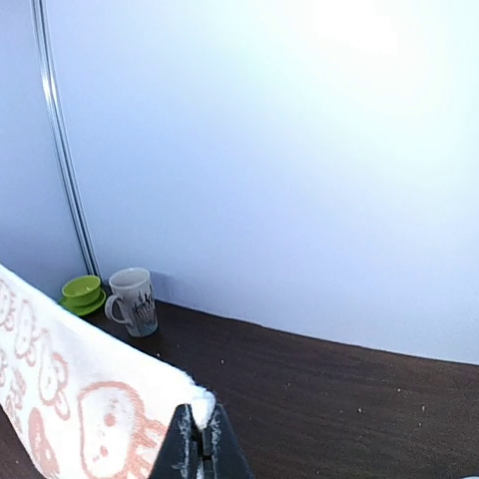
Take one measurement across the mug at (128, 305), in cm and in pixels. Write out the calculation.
Physical size ≈ 15.3 cm
Edge pixels: (124, 269), (133, 336)
Size in the image = √((133 − 124)² + (336 − 269)²) = 68 px
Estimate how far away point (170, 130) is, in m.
0.672
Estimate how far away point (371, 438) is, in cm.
39.9
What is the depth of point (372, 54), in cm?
40.6
